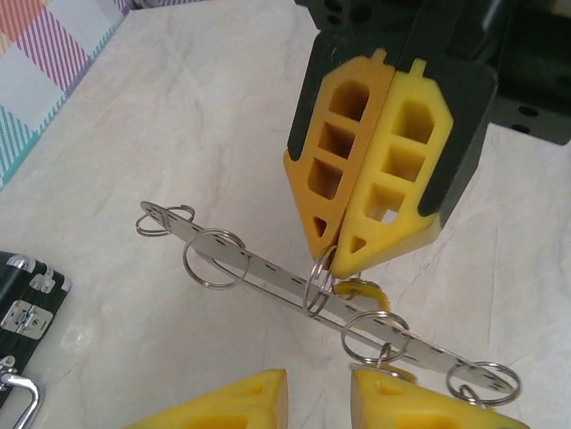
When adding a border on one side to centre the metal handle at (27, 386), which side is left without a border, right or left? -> Right
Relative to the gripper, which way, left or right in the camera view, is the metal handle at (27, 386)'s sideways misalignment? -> Left
